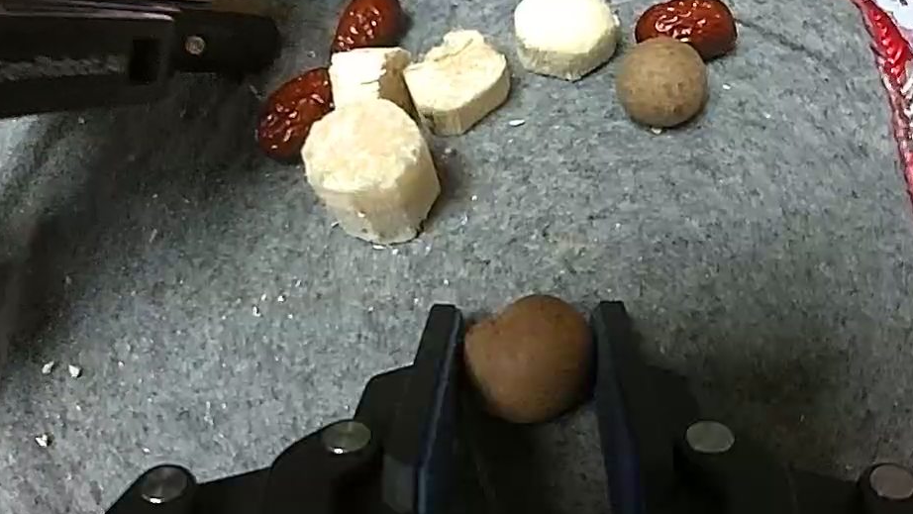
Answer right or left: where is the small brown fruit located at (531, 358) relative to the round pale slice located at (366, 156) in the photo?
right
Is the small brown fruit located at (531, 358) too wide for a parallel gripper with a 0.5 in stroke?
yep
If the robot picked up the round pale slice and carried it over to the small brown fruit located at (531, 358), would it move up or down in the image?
down
